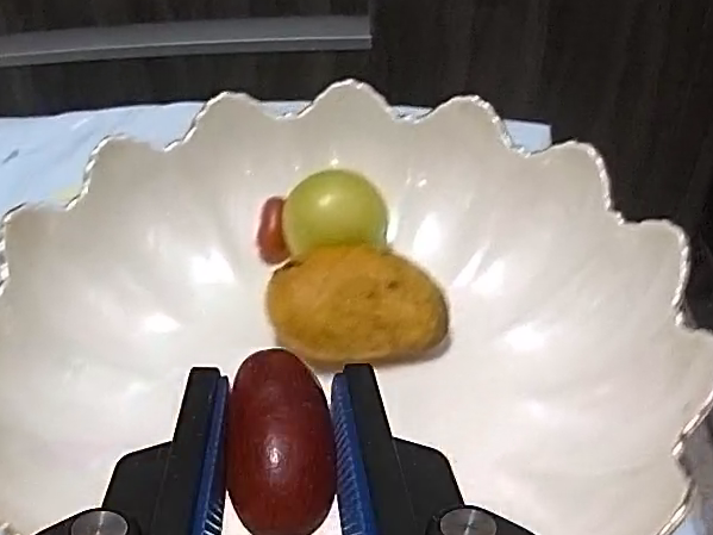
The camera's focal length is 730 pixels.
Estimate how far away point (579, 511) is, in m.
0.22
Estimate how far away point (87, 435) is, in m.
0.28
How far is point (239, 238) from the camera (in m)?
0.37
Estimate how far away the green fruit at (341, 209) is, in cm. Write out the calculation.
Real size ≈ 4.7 cm
Edges: (282, 216), (385, 205)
Apparent size = √((385 − 282)² + (216 − 205)²) = 104 px
Distance = focal length × real size ÷ apparent size = 730 × 4.7 ÷ 104 = 33.0 cm
